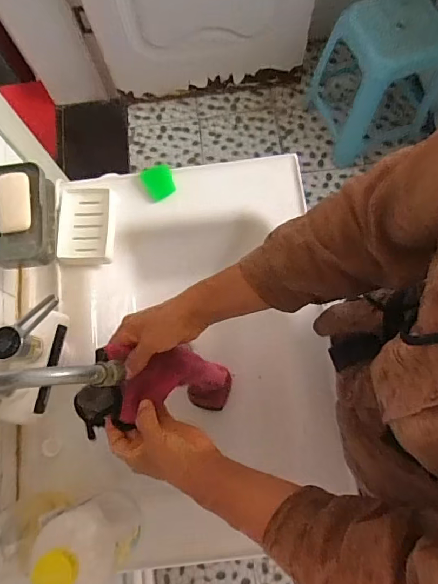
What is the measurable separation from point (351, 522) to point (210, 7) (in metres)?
1.461

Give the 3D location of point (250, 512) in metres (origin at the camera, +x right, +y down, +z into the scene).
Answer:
(0.031, 0.219, 0.427)

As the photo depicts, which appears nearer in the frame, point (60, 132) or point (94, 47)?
point (94, 47)

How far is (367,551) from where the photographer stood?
0.358 meters

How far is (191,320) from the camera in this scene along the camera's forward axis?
50.5cm

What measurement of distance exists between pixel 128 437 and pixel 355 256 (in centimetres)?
34.2

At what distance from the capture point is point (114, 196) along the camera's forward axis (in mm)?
710

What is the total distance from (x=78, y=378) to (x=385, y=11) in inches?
52.60

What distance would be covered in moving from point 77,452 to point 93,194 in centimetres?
40.6

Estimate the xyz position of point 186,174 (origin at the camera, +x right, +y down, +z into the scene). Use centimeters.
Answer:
(-5.5, -20.0, 72.1)

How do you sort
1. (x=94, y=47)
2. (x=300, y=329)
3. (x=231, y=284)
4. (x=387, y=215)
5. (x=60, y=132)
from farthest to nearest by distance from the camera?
(x=60, y=132) > (x=94, y=47) > (x=300, y=329) > (x=231, y=284) > (x=387, y=215)

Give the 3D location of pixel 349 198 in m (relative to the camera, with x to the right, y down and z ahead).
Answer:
(0.134, -0.097, 0.441)

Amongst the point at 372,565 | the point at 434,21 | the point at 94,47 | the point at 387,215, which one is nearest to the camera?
the point at 372,565

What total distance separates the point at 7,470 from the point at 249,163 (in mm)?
584

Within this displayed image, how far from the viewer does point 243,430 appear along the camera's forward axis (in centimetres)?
69.9

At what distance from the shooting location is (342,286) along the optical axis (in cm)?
45.7

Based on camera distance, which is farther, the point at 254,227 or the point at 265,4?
the point at 265,4

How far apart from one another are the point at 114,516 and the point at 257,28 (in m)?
1.461

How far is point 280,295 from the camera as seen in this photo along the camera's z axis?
0.479m

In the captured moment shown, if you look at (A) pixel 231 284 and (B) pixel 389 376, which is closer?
(B) pixel 389 376

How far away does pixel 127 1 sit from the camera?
1324 millimetres

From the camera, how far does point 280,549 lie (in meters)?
0.386

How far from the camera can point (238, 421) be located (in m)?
0.713
